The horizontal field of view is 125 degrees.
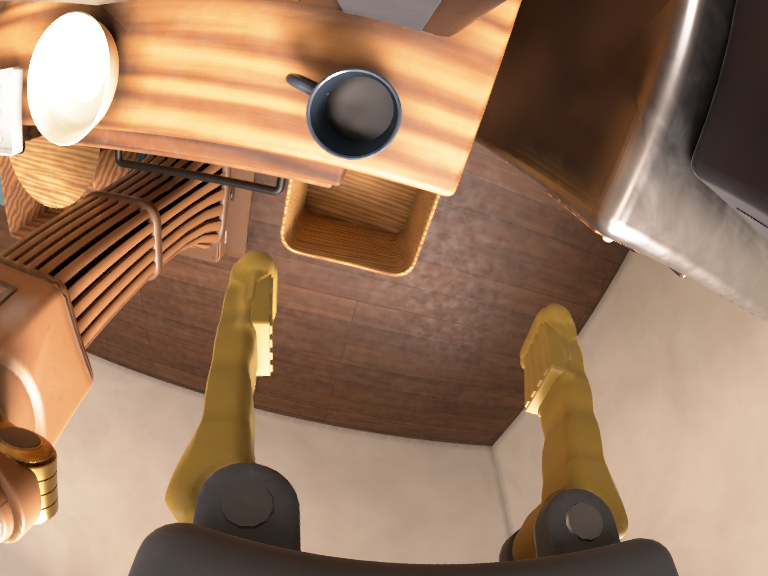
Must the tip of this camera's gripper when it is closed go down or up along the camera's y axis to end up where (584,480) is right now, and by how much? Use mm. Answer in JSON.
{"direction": "down", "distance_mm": 36}

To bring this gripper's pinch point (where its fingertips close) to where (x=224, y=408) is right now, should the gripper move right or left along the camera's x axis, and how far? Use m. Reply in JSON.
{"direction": "left", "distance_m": 0.044}

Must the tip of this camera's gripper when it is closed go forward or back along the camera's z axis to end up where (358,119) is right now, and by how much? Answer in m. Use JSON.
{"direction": "forward", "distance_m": 0.224}

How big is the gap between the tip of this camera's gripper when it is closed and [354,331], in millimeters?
1501

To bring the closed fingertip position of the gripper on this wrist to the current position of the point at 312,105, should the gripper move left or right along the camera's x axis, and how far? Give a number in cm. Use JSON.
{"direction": "left", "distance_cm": 7.4}

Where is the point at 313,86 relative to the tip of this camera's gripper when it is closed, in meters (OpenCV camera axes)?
(-0.074, -0.192, 0.146)

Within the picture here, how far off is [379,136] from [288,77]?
0.400 feet

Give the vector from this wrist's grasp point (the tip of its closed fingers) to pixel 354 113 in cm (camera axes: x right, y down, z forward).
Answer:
(-4.2, -20.0, 22.0)

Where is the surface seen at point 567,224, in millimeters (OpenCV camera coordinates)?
(766, -265, 1320)

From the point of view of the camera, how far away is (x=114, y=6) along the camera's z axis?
254mm

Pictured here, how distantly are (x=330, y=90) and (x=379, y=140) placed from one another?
79 mm

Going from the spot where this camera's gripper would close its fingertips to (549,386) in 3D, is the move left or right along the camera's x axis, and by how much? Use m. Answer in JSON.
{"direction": "right", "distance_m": 0.044}

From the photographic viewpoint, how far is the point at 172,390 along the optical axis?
1834mm

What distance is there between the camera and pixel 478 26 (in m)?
0.303

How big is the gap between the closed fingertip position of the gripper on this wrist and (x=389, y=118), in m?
0.296

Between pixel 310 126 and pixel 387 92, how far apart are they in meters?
0.110

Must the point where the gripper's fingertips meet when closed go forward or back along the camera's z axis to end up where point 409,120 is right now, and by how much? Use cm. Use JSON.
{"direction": "forward", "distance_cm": 23.0}

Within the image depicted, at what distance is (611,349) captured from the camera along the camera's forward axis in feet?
4.505

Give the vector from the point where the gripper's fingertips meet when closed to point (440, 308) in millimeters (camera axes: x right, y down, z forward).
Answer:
(241, 83, 1411)

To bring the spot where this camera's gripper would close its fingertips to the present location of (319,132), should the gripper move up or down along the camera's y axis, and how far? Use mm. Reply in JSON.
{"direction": "up", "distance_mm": 157}
